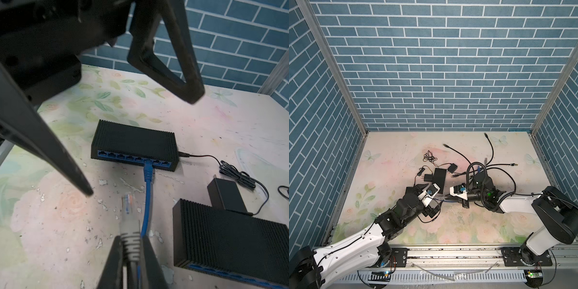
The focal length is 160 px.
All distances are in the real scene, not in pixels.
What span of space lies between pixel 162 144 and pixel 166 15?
0.19 m

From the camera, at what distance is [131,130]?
28.8 cm

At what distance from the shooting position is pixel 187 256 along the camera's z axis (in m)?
0.17

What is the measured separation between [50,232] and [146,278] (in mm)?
162

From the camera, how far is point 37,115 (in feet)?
0.20

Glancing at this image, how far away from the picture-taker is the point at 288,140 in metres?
0.45

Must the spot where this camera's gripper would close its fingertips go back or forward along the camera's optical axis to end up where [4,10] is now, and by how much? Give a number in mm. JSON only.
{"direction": "back", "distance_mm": 18}

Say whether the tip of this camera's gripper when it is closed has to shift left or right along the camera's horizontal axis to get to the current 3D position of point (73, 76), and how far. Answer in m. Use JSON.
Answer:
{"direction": "left", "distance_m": 0.044}

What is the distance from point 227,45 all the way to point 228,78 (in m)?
0.12

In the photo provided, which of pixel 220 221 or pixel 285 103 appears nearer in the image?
pixel 220 221

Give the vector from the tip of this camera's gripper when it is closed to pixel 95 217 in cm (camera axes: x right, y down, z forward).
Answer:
(-5.2, 3.2, 10.5)

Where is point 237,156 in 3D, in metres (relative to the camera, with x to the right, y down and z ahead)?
(0.188, 0.023, 0.352)

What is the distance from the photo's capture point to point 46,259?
0.509 ft

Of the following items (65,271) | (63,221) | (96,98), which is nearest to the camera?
(65,271)

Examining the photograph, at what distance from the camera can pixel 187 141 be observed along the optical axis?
0.35m

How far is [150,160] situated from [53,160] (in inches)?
7.95

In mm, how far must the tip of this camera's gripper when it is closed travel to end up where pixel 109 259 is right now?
23

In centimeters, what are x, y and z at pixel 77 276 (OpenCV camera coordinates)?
(-6.8, 12.5, 15.2)

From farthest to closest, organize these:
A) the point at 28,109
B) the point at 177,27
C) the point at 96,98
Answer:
the point at 96,98, the point at 177,27, the point at 28,109

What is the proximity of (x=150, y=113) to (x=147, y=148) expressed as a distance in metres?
0.15

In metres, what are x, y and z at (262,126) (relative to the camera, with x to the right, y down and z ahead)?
(0.309, -0.043, 0.465)

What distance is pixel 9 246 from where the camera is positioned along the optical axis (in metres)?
0.15

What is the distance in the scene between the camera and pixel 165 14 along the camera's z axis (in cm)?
10.5

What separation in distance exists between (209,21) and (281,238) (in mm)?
559

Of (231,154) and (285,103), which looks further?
(285,103)

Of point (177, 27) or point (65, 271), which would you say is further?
point (65, 271)

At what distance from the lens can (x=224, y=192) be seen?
9.50 inches
